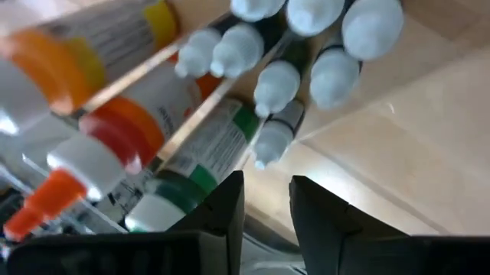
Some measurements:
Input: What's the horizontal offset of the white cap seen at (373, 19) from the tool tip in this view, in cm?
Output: right 3.0 centimeters
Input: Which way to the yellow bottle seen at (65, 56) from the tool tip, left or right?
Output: left
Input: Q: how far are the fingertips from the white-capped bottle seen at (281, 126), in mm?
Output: 34 millimeters
